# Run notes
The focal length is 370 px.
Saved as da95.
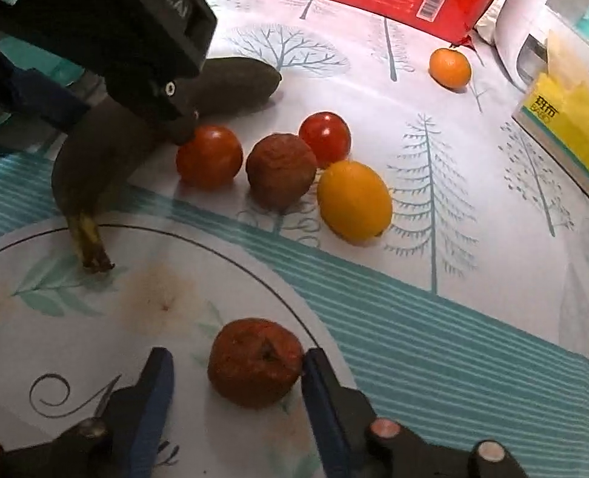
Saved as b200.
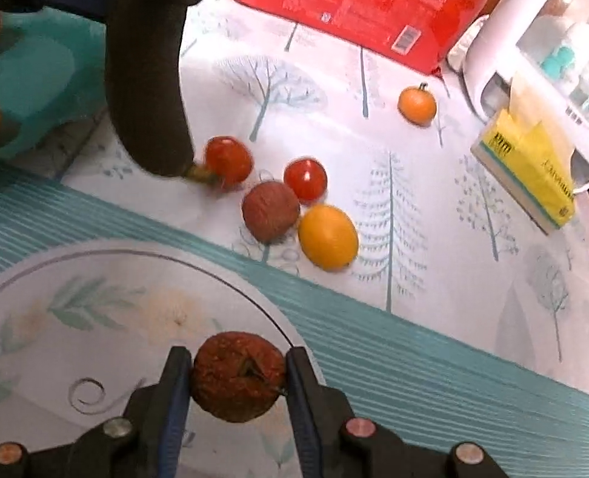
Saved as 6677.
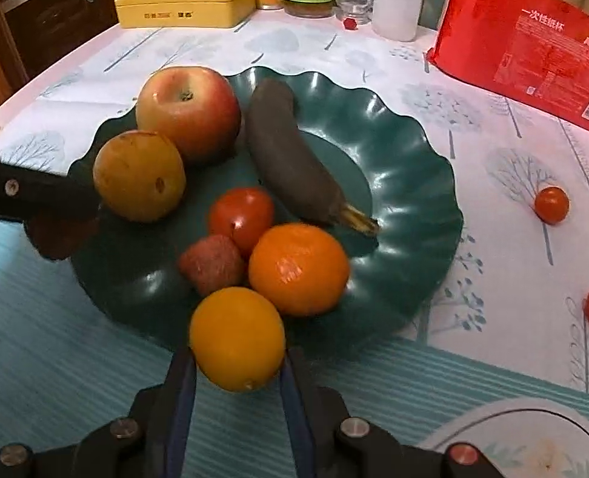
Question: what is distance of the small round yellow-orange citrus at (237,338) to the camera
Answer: 10 centimeters

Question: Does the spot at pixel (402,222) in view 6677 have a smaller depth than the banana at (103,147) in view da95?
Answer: no

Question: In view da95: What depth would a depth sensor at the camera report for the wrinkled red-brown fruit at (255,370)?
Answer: 10 centimeters

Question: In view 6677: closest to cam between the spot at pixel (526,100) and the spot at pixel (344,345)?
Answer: the spot at pixel (344,345)

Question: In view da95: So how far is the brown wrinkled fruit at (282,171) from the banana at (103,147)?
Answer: 8 centimeters

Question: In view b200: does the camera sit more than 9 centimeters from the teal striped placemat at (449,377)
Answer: yes

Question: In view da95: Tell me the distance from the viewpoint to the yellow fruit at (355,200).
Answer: 15 centimeters

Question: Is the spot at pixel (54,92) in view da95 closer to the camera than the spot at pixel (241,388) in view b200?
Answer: no

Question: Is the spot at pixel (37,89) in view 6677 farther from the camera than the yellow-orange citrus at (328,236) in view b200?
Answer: yes

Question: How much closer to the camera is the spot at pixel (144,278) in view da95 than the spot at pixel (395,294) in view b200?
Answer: 9 centimeters

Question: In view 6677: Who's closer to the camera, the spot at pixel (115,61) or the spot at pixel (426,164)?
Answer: the spot at pixel (426,164)

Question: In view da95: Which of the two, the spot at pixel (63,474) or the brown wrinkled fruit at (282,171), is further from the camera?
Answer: the brown wrinkled fruit at (282,171)

